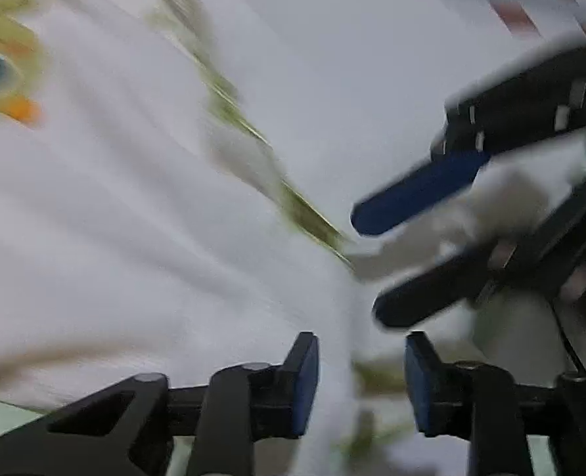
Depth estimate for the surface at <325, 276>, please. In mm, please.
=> about 271 millimeters
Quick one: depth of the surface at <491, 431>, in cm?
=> about 7.4 centimeters
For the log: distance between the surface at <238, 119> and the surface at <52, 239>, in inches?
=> about 5.6 inches
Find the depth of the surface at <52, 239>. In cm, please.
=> about 24.4 centimeters
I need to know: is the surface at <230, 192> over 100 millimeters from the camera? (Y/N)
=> Y
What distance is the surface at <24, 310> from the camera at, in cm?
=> about 22.0 centimeters
